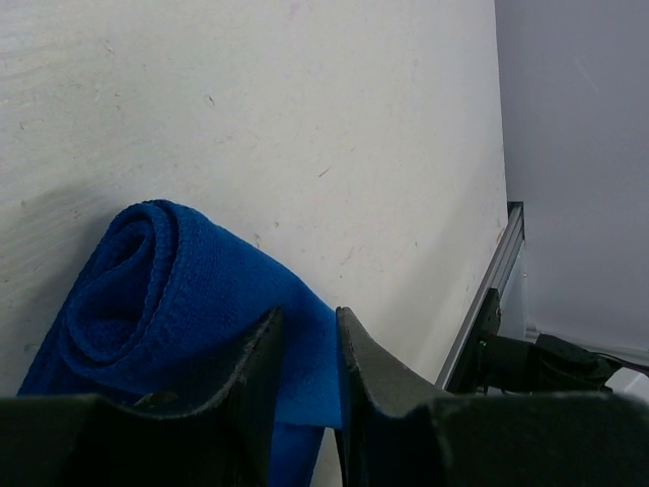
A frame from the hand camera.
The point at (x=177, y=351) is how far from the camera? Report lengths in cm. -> Approx. 10.7 centimetres
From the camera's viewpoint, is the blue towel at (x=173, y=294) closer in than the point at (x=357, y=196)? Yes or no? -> Yes
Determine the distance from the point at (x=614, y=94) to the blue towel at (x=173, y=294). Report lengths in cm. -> Approx. 60.9 centimetres
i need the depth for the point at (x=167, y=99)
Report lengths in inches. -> Approx. 5.8 inches
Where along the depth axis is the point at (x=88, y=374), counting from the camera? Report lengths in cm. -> Approx. 10.4 centimetres
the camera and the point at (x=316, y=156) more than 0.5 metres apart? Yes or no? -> No
